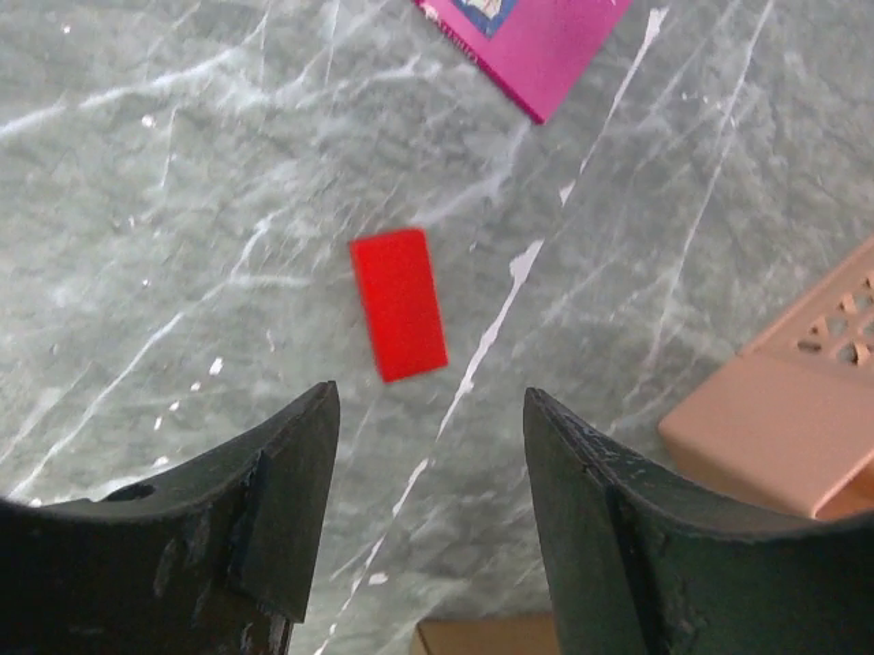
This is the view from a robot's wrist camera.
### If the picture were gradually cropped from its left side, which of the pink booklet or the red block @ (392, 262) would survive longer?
The pink booklet.

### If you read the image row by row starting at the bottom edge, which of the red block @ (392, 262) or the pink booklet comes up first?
The red block.

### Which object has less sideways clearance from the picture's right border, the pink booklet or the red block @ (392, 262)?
The pink booklet.

